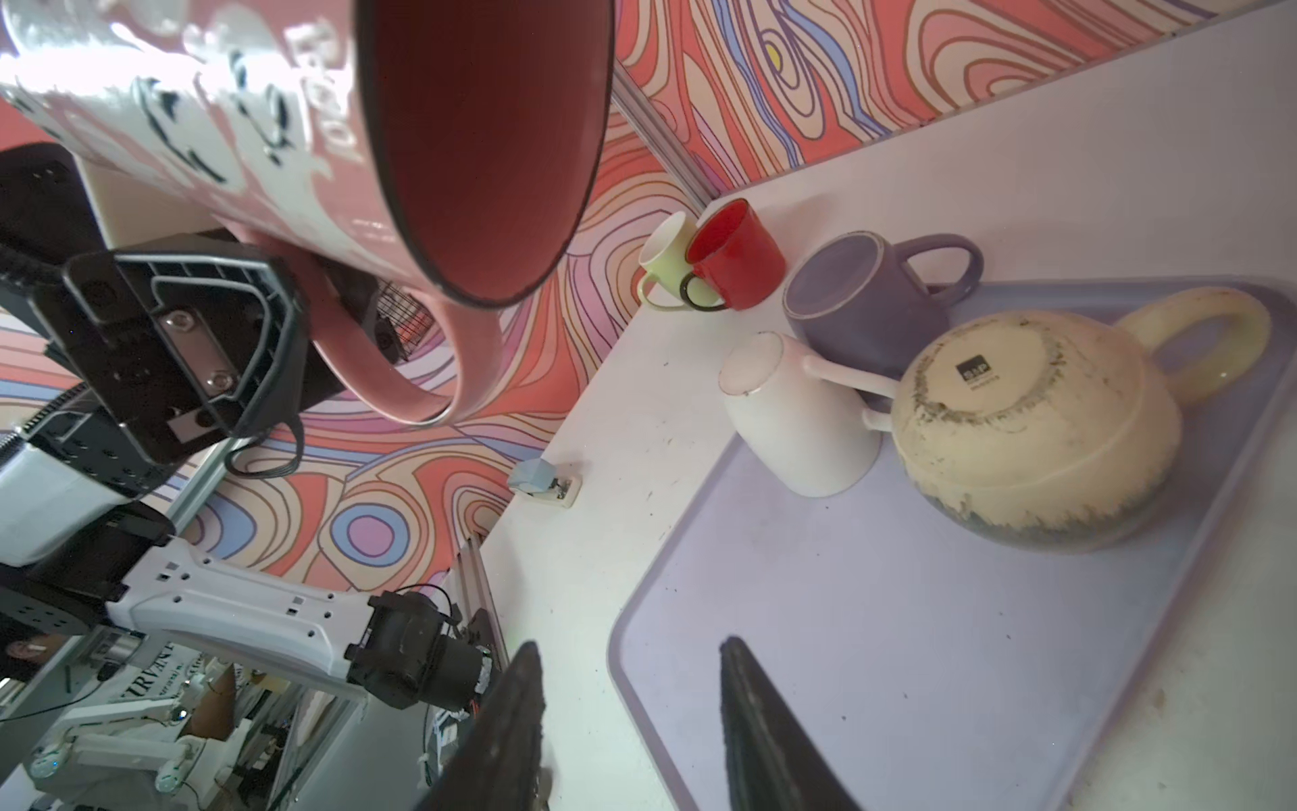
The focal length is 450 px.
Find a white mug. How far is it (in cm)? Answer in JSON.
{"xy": [808, 426], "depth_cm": 28.2}
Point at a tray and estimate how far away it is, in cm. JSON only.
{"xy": [948, 651], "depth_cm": 22.8}
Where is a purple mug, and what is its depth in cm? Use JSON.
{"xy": [862, 311], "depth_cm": 28.9}
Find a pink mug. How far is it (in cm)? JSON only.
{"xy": [367, 103], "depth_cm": 6.6}
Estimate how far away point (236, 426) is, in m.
0.163
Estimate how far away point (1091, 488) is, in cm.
17.3
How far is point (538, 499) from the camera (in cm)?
66.4
